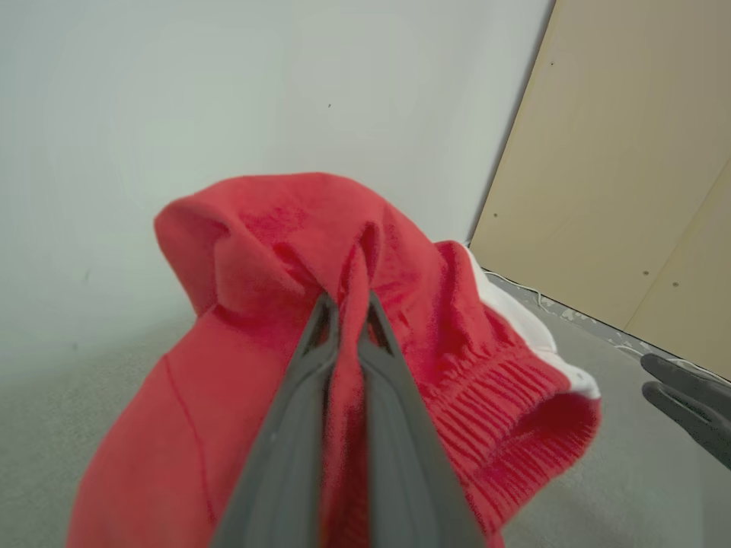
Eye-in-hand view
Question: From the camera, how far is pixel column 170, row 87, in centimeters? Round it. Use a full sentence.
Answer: The camera is separated from pixel column 170, row 87 by 39 cm.

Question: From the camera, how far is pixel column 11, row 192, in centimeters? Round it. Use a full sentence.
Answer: The camera is separated from pixel column 11, row 192 by 31 cm.

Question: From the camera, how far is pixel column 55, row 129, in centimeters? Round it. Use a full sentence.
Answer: The camera is separated from pixel column 55, row 129 by 32 cm.

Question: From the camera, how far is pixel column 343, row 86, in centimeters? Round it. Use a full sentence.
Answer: The camera is separated from pixel column 343, row 86 by 56 cm.

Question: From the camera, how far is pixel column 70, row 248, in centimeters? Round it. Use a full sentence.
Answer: The camera is separated from pixel column 70, row 248 by 38 cm.

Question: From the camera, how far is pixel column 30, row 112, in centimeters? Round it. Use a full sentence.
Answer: The camera is separated from pixel column 30, row 112 by 30 cm.

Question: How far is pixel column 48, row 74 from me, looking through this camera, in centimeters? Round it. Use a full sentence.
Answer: The image puts pixel column 48, row 74 at a depth of 30 cm.

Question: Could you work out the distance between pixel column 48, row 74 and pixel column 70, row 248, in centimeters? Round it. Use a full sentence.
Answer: Measured in 3D, the distance from pixel column 48, row 74 to pixel column 70, row 248 is 18 cm.

